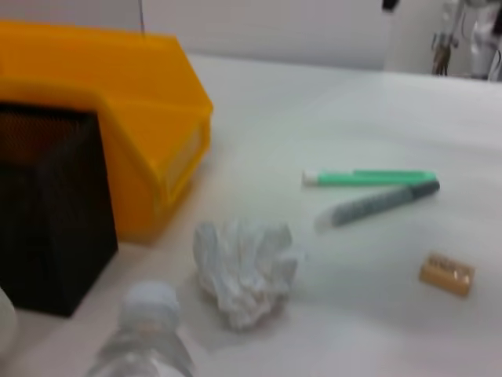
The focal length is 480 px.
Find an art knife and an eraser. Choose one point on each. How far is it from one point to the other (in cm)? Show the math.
Art knife: at (369, 177), depth ≈ 45.0 cm
Eraser: at (446, 273), depth ≈ 33.4 cm
Difference in the image plane ≈ 7.3 cm
Depth difference = 45.0 − 33.4 = 11.6 cm
Straight-line distance = √(difference in the image plane² + depth difference²) = √(7.3² + 11.6²) = 13.7 cm
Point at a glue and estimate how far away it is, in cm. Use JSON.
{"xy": [380, 202], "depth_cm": 41.1}
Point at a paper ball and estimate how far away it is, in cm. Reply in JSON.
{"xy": [245, 266], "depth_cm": 29.7}
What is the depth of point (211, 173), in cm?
46.4
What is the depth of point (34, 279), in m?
0.289
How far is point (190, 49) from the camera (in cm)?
80.2
